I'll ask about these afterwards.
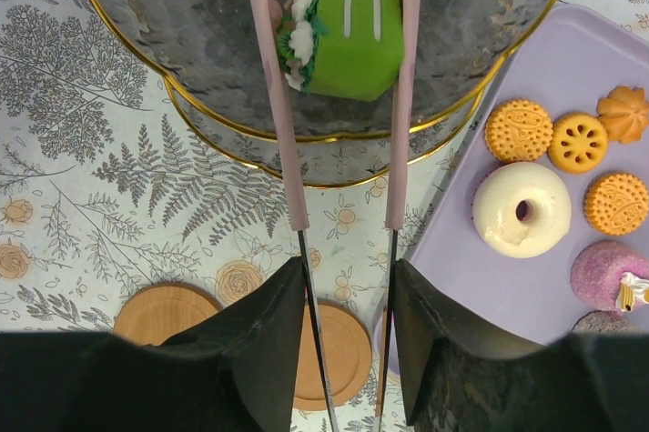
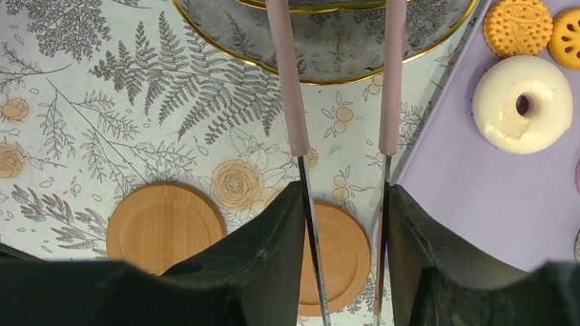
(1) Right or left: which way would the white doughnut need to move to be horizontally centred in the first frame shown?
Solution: left
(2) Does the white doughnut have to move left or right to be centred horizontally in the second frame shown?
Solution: left
